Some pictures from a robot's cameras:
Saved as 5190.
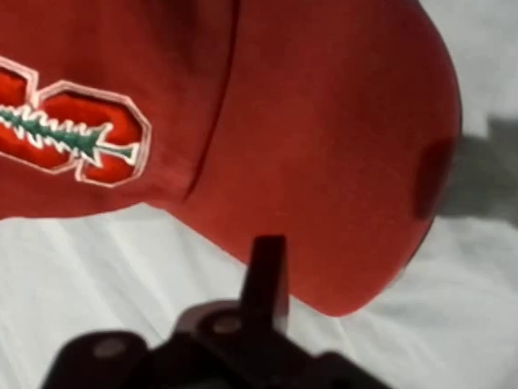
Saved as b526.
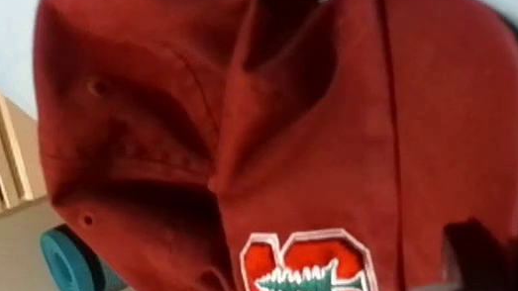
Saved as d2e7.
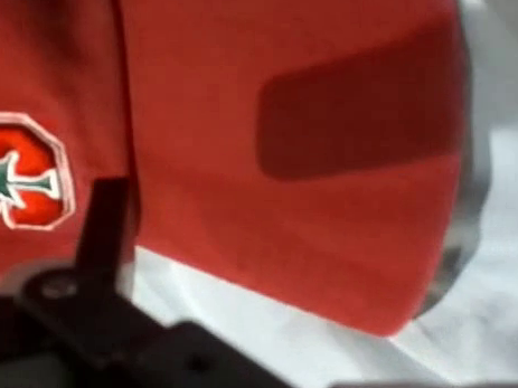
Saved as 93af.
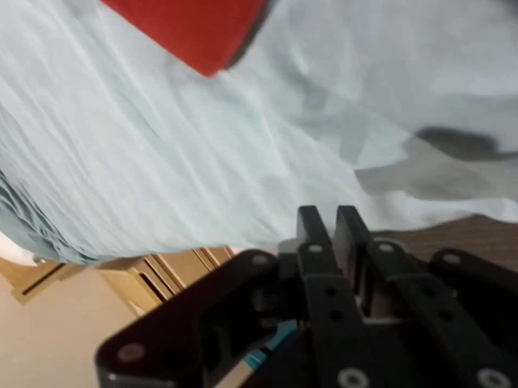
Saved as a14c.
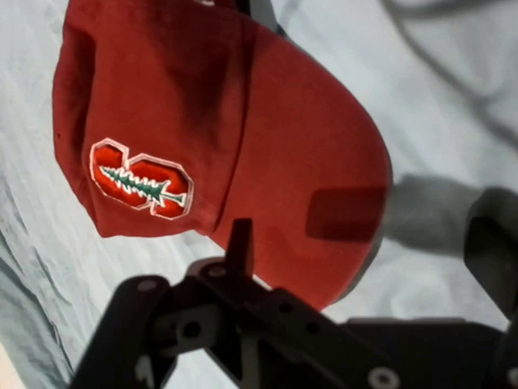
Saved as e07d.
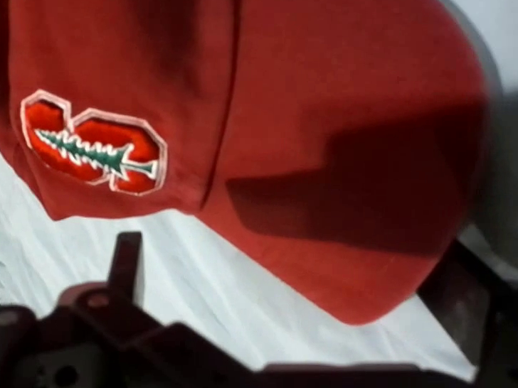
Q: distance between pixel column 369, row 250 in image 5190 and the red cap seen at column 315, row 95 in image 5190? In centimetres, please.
~5.5 centimetres
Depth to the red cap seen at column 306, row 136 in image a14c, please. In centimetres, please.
~17.8 centimetres
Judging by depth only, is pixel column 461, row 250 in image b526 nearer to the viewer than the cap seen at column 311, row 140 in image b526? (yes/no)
yes
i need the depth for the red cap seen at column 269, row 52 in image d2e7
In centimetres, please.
~16.9 centimetres
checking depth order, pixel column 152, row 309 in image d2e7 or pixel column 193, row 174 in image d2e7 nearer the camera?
pixel column 193, row 174 in image d2e7
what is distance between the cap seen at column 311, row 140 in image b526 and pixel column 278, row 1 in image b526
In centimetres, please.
~4.0 centimetres
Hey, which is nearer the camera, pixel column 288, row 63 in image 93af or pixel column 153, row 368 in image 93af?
pixel column 153, row 368 in image 93af
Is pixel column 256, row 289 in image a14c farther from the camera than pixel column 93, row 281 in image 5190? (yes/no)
no
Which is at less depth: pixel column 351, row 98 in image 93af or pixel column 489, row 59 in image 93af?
pixel column 489, row 59 in image 93af
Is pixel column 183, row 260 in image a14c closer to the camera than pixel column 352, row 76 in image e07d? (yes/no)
no
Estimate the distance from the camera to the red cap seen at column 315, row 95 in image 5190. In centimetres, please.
~20.0 centimetres
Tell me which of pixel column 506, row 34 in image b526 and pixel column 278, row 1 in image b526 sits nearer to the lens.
pixel column 506, row 34 in image b526
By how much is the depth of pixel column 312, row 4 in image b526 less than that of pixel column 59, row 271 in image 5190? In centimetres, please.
20.4 centimetres
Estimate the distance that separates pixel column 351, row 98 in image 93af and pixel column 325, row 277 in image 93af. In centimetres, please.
~9.2 centimetres
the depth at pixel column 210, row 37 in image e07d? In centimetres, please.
~16.0 centimetres
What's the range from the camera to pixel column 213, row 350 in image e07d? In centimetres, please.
~9.2 centimetres
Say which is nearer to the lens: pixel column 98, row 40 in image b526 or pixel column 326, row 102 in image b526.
pixel column 326, row 102 in image b526
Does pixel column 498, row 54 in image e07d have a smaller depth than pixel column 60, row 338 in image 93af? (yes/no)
yes
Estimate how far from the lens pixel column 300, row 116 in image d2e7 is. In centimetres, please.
~17.4 centimetres
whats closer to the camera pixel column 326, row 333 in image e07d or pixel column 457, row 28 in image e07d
pixel column 457, row 28 in image e07d
